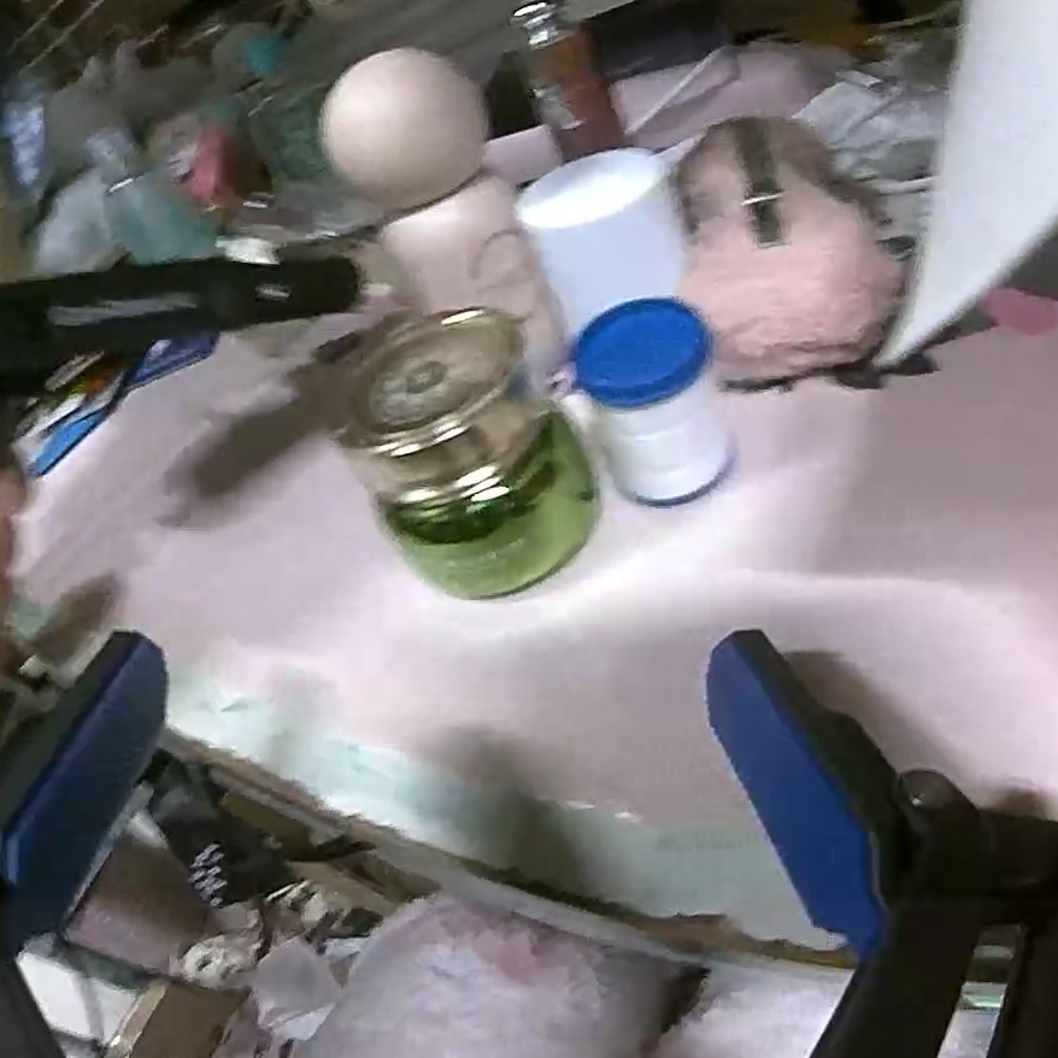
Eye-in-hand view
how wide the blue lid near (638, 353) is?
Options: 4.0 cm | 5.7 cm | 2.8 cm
2.8 cm
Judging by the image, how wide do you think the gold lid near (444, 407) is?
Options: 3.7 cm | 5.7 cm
3.7 cm
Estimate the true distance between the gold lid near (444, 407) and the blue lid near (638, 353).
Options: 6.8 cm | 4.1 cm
4.1 cm
